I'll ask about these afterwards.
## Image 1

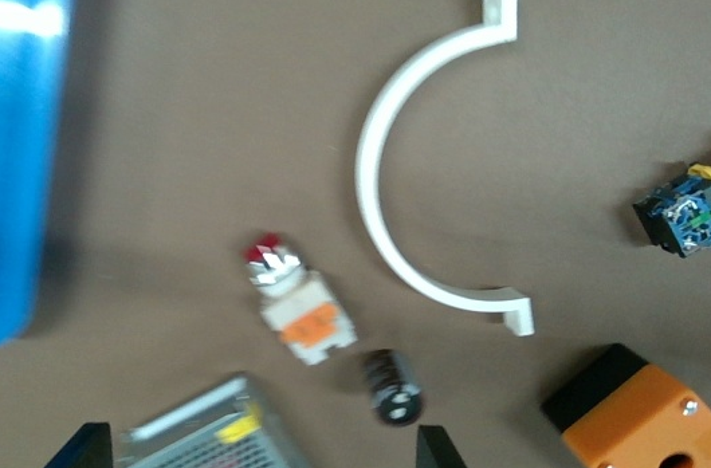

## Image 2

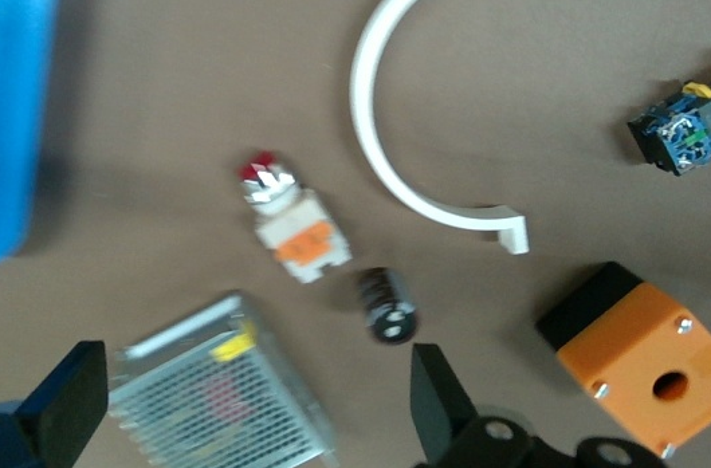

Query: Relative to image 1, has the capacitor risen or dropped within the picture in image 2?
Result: risen
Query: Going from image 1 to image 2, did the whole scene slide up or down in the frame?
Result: up
